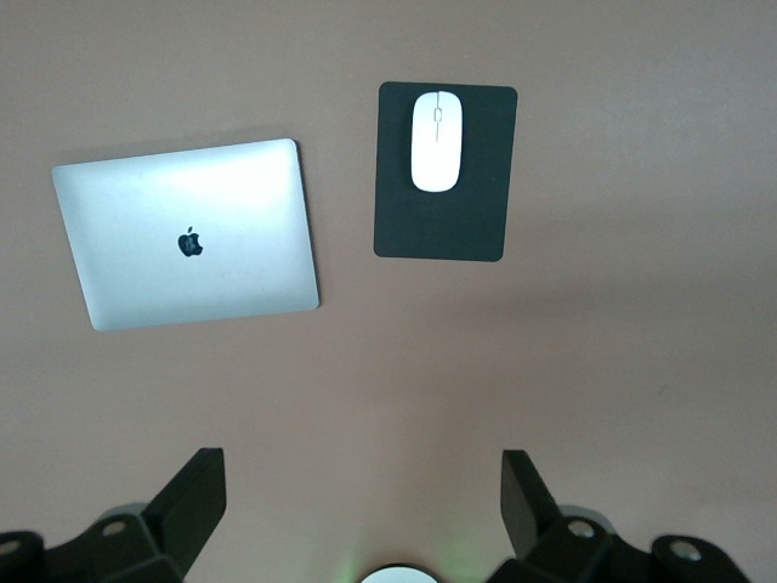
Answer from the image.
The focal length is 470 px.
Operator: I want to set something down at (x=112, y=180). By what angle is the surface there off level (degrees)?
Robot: 2 deg
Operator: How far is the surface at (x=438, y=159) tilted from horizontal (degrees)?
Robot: 9 deg
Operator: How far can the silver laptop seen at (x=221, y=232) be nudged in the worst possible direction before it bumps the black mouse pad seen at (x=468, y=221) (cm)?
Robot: 7.9 cm
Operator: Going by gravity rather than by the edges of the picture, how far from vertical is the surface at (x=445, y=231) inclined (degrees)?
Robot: 90 deg
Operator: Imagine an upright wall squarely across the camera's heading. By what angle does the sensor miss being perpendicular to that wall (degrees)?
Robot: 13 deg
